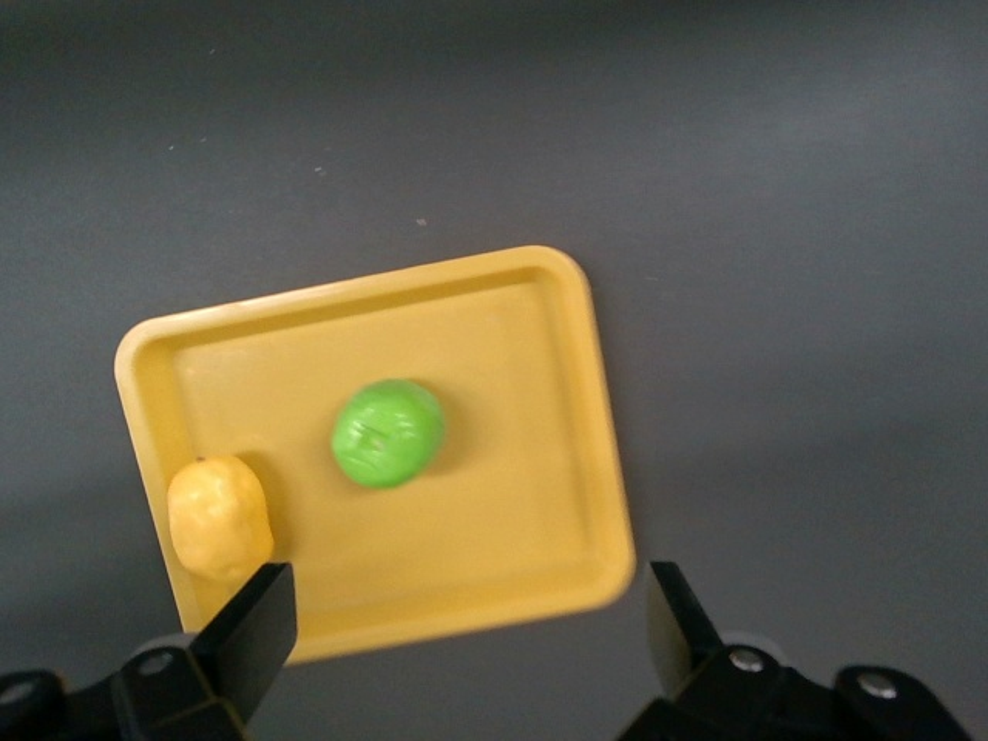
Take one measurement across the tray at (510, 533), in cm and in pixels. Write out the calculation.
Real span ≈ 26.0 cm
Opposite edges: (342, 282), (410, 640)
Apparent span = √((410 − 342)² + (640 − 282)²) = 364 px
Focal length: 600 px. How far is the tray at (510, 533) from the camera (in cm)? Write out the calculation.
Distance = focal length × real span / apparent span = 600 × 26.0 / 364 = 42.9 cm
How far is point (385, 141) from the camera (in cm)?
41.5
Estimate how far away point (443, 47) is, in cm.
40.9
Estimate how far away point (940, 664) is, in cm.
47.0
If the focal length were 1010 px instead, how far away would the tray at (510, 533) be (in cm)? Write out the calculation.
Distance = focal length × real span / apparent span = 1010 × 26.0 / 364 = 72.1 cm
